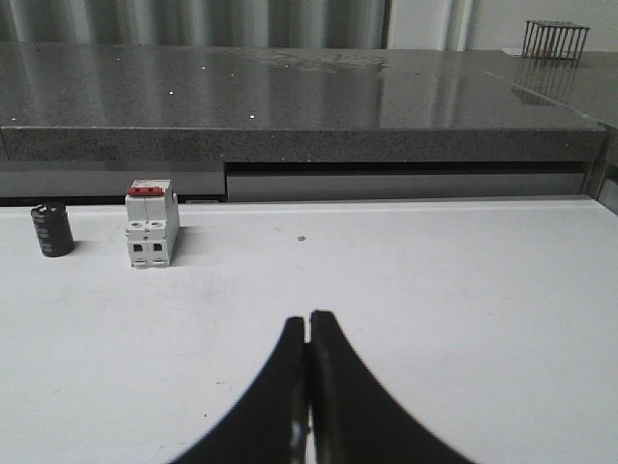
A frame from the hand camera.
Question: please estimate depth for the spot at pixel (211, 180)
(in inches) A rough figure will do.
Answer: 23

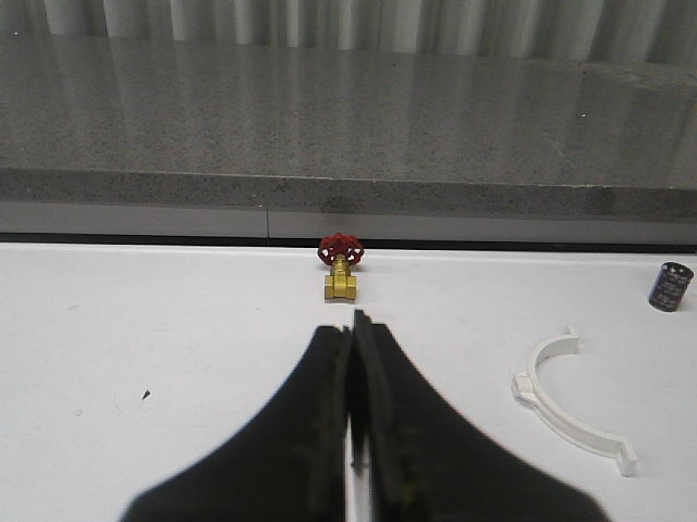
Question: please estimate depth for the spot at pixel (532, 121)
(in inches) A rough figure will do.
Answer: 31

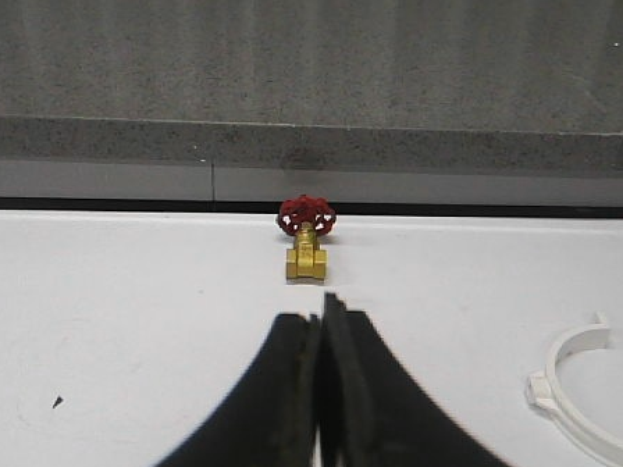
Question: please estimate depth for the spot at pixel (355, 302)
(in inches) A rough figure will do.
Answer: 22

